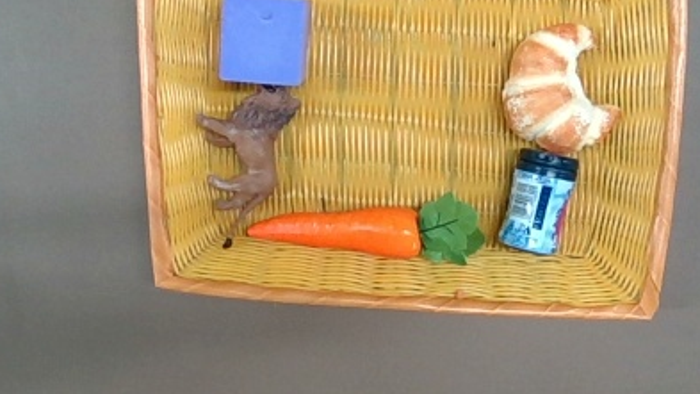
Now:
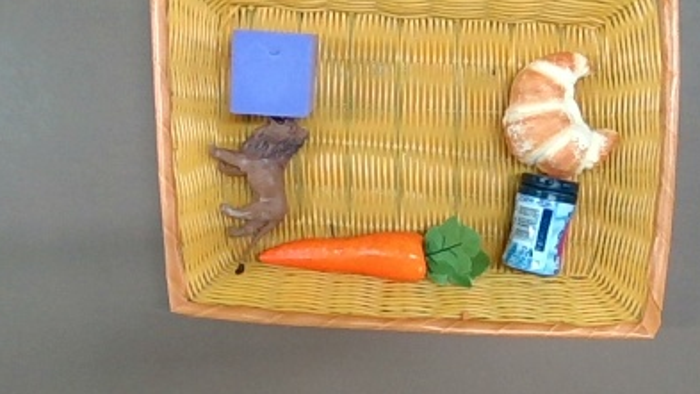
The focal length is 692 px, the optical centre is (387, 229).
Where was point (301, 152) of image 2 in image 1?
[293, 123]
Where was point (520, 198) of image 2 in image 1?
[519, 174]
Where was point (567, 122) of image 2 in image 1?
[569, 96]
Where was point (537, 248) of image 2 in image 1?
[534, 226]
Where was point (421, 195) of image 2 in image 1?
[416, 169]
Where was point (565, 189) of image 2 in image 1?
[565, 166]
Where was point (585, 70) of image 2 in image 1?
[588, 43]
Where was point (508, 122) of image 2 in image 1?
[508, 95]
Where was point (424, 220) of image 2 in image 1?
[419, 195]
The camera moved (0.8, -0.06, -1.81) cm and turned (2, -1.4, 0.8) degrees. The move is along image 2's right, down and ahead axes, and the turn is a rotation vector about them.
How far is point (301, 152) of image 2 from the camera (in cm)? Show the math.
Same point in image 1: (293, 123)
Lens distortion: small
With the camera's turn undone = (293, 123) rotated by (-2, 1.4, -0.8) degrees = (309, 149)
Parallax in x = 309 - 301 = 8 px, too small to triangulate
Depth ≈ 58.6 cm
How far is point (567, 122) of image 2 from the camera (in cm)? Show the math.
Same point in image 1: (569, 96)
Lens distortion: small
With the camera's turn undone = (569, 96) rotated by (-2, 1.4, -0.8) degrees = (584, 117)
Parallax in x = 584 - 567 = 17 px
Pixels from centre = 584 - 387 = 197 px
Depth = (focal length * move right - pixels from centre * move ahead) / parallax = (692 * 0.8 - 197 * (-1.81)) / 17 = (553.6 - (-356.57)) / 17 = 910.17 / 17 = 53.5 cm
